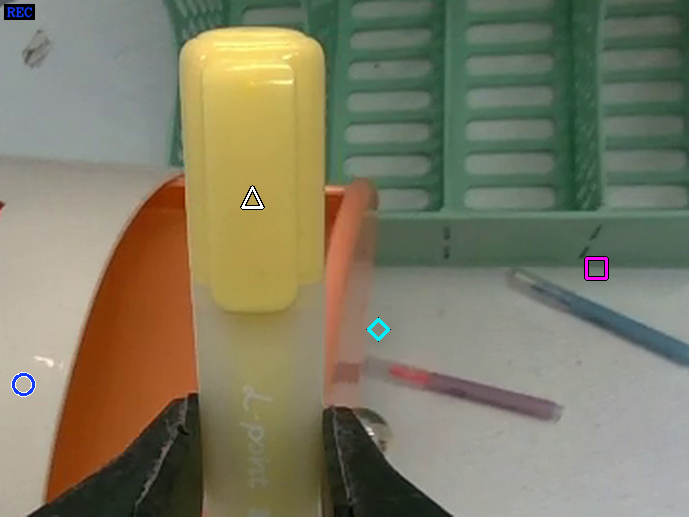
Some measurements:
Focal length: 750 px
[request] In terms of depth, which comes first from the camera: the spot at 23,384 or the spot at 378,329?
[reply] the spot at 23,384
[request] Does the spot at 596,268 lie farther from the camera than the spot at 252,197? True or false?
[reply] true
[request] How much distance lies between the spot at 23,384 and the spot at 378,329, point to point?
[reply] 11.0 inches
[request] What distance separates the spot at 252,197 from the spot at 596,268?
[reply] 15.5 inches
